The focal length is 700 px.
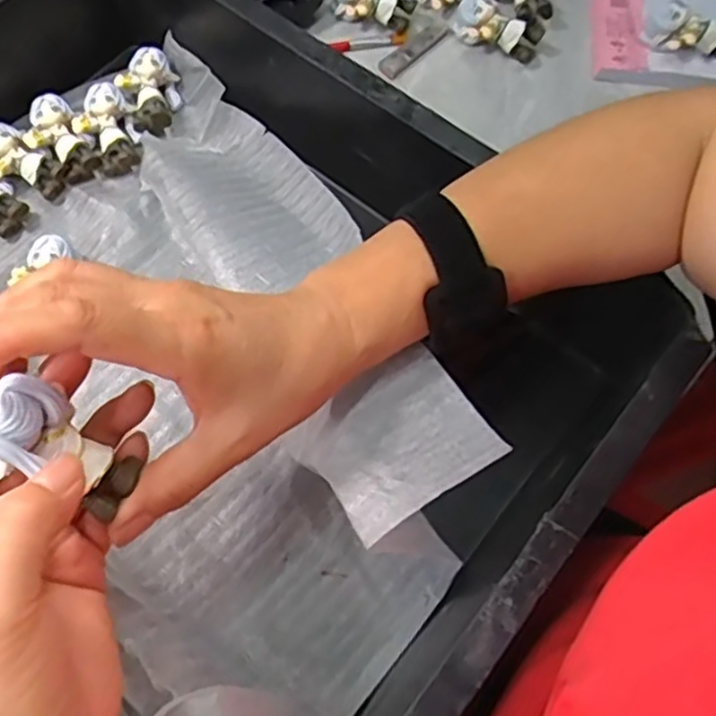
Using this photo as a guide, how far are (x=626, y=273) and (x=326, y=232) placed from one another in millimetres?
160

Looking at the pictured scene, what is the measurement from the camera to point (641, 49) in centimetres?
51.8

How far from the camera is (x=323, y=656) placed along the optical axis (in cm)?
35.5

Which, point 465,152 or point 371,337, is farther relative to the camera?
point 465,152

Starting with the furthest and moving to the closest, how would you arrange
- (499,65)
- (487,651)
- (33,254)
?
1. (499,65)
2. (33,254)
3. (487,651)

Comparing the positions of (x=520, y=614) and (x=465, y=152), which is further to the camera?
(x=465, y=152)

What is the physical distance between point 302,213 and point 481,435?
18.7cm

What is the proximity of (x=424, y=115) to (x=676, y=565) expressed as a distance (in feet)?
0.873

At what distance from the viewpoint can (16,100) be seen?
1.570ft

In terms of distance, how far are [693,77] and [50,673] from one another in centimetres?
53.0

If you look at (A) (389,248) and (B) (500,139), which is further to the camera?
(B) (500,139)

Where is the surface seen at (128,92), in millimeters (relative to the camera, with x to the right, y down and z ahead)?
(-162, -186, 475)

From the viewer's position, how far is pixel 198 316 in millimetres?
245

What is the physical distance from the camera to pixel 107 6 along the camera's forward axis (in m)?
0.467

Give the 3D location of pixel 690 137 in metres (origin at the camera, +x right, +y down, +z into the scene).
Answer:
(0.146, -0.098, 0.325)

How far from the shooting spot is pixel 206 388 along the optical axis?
24.7 cm

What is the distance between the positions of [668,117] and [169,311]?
24.0 cm

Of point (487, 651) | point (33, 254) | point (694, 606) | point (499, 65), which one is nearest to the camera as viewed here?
point (694, 606)

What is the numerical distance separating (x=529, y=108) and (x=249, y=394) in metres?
0.368

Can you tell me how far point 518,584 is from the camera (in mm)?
300

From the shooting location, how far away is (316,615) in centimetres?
36.5

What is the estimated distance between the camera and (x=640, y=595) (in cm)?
26.7

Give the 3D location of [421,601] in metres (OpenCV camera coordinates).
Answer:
(0.031, 0.125, 0.368)
